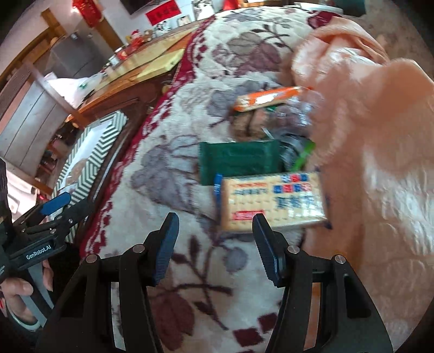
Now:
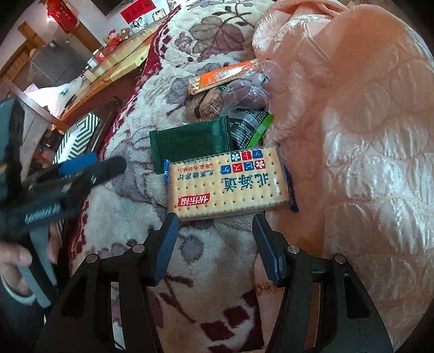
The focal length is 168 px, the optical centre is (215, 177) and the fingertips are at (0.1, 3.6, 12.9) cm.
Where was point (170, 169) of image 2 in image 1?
[223, 183]
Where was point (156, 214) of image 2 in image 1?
[199, 225]
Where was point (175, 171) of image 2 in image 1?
[229, 186]
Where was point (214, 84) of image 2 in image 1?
[262, 104]
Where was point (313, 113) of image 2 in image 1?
[351, 146]
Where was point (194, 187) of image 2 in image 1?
[249, 203]
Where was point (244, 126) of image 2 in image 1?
[291, 150]
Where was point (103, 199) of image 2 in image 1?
[132, 203]
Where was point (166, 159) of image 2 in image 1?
[218, 173]
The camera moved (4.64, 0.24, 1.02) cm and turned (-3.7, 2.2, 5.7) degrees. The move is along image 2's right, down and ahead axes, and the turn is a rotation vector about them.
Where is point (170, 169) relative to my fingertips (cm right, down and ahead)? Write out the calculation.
Match in image 1: (223, 183)
Lens distortion: small
Without the rotation = (223, 183) rotated by (3.7, -2.2, -5.7) degrees = (217, 172)
Shift in x = 217 - 170 = 47 px
Pixels from centre = 217 - 215 = 2 px
Depth = (focal length * move right - pixels from centre * move ahead) / shift = (168 * 4.64 - 2 * 1.02) / 47 = (779.52 - 2.04) / 47 = 777.48 / 47 = 16.5 cm
Right of the camera = (x - centre x) * depth / focal length = (170 - 215) * 16.5 / 168 = -4.4 cm
Down from the camera = (y - centre y) * depth / focal length = (169 - 177) * 16.5 / 168 = -0.8 cm
From the fingertips = (right, down, depth) - fingertips = (-4.4, -0.8, 16.5) - (0.1, 3.6, 12.9) = (-4.5, -4.4, 3.6) cm
Between the fingers? no
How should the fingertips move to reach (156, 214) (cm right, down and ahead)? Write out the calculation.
Match in image 1: (199, 225)
Lens distortion: too large to triangulate
Depth ~ 18.0 cm
Right of the camera ~ -6.7 cm
Down from the camera ~ 4.2 cm
From the fingertips = (right, down, depth) - fingertips = (-6.7, 4.2, 18.0) - (0.1, 3.6, 12.9) = (-6.8, 0.6, 5.1) cm
Between the fingers? no
